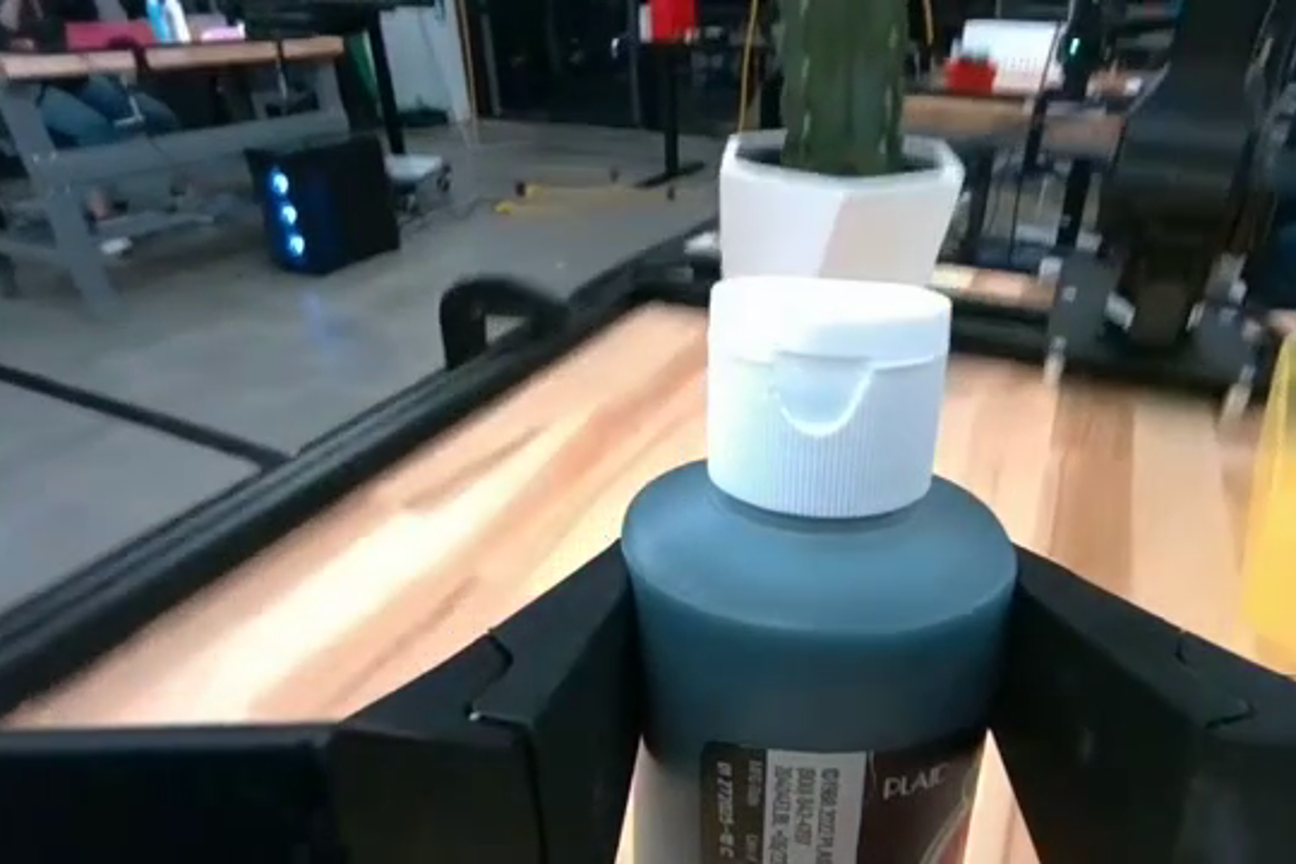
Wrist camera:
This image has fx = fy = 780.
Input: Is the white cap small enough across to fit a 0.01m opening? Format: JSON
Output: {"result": false}
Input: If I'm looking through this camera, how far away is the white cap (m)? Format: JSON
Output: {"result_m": 0.078}
